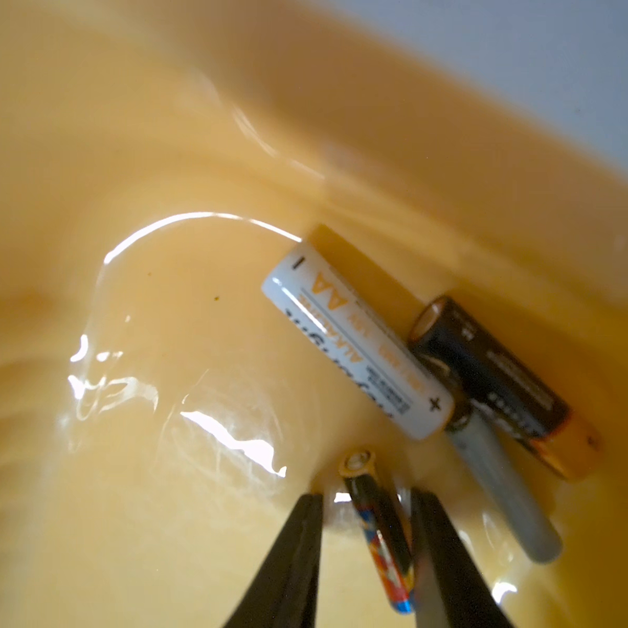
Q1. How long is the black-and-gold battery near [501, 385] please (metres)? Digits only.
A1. 0.051

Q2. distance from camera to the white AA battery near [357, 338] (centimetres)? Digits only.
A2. 7.3

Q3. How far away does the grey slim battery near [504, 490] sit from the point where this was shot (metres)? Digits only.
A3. 0.083

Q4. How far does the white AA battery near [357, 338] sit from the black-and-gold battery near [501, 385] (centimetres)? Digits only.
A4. 3.2

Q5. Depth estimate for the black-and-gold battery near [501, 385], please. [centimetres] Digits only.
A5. 7.4

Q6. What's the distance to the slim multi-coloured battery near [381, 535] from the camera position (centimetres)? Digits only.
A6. 8.0

